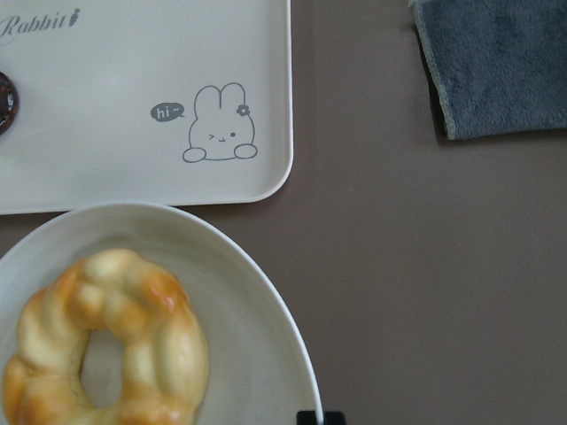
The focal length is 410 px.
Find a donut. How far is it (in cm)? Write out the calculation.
Location: (115, 291)
Opposite edges: (17, 336), (204, 336)
Size in pixels = 204 - 17 = 187 px
True size ≈ 8.7 cm
Distance from the camera = focal length × true size / size in pixels = 410 × 8.7 / 187 = 19.1 cm
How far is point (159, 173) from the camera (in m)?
0.32
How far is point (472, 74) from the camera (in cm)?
28.9
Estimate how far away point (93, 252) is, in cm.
21.7
